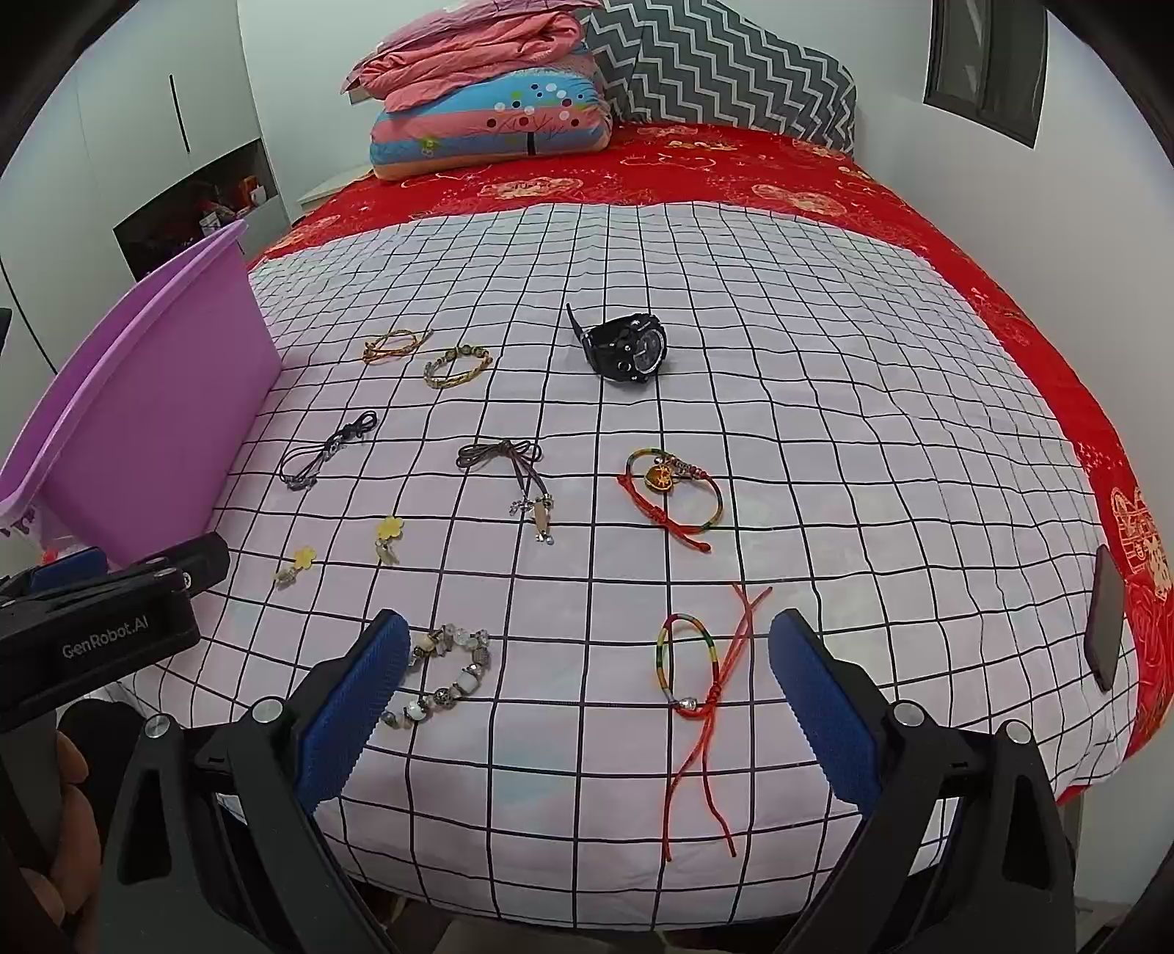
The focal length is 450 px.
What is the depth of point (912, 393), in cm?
35.4
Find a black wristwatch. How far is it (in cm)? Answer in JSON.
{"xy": [625, 349], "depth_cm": 34.0}
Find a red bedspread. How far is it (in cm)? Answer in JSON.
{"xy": [650, 164], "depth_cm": 86.7}
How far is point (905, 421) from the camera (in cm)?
33.3
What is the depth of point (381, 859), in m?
0.174
